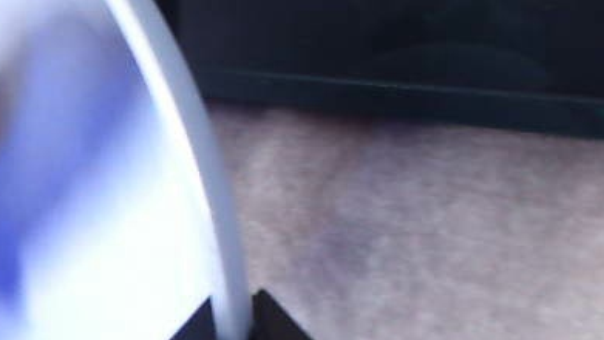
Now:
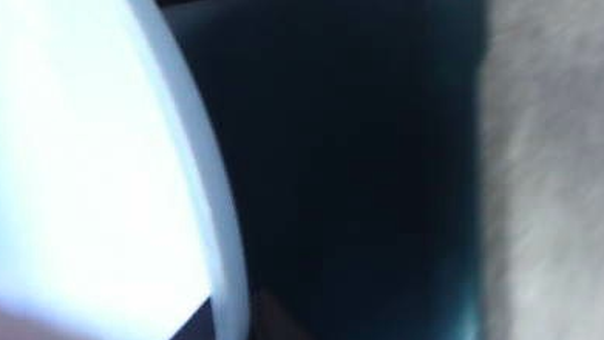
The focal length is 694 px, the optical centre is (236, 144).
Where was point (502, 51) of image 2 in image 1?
out of view
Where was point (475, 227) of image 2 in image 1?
out of view
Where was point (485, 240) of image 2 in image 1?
out of view
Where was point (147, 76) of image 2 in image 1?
moved
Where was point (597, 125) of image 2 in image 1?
out of view
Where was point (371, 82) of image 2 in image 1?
out of view
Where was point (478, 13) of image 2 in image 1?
out of view
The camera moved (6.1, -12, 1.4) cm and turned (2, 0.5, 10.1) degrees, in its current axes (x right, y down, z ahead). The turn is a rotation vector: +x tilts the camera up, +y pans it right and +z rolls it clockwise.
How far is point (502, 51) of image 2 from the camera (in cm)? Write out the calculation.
Same point in image 1: out of view, so can't triangulate
Depth by eye ≈ 15.4 cm
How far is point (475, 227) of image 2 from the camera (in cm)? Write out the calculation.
Same point in image 1: out of view, so can't triangulate
Depth by eye ≈ 15.1 cm
